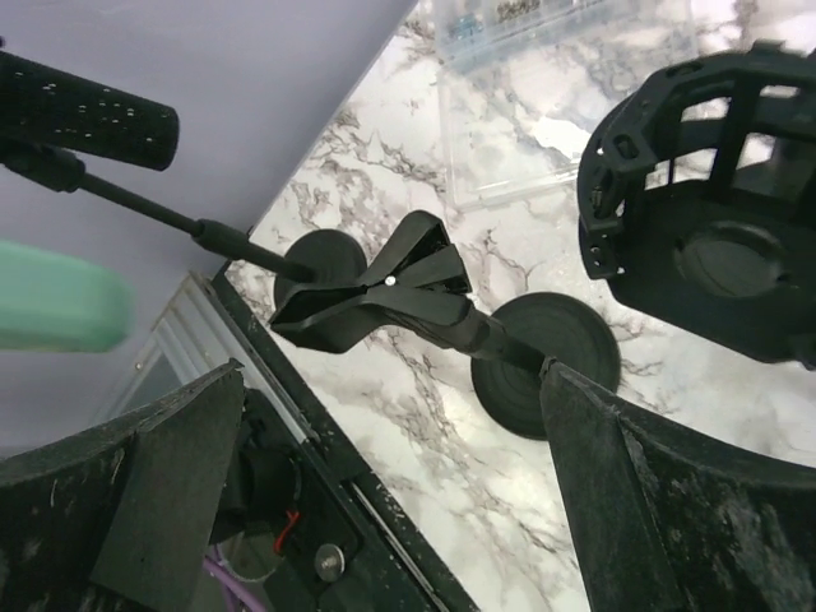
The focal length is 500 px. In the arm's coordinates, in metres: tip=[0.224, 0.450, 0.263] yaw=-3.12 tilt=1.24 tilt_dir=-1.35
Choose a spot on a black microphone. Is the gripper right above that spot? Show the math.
Black microphone: pixel (52, 107)
Where the gripper would land: (575, 430)
Gap right in the picture ≈ -0.180 m
Gap up in the picture ≈ 0.147 m
Picture right, in the arm's axes = (cos(yaw), sin(yaw)) = (cos(-3.12), sin(-3.12)) = (-1.000, -0.022)
Picture up, in the arm's axes = (-sin(yaw), cos(yaw)) = (0.022, -1.000)
Move = gap right × picture right + gap up × picture up = -0.180 × (-1.000, -0.022) + 0.147 × (0.022, -1.000) = (0.183, -0.143) m
Target = tip + move = (0.224, 0.450) + (0.183, -0.143) = (0.407, 0.307) m
Length of the move = √(0.183² + (-0.143)²) = 0.232 m
Lined up (within 0.02 m)? 0.232 ≥ 0.02, so no
